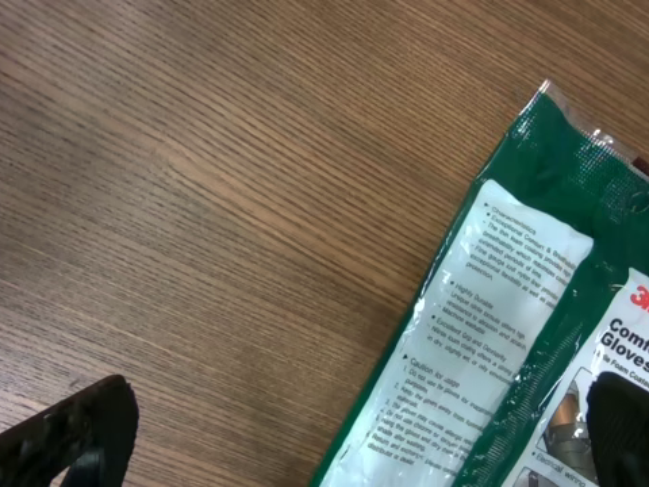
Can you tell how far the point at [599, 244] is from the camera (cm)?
About 17.3 cm from the camera.
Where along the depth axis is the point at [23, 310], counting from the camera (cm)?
Maybe 16.7 cm.
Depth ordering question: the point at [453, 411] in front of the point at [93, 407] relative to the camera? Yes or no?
no
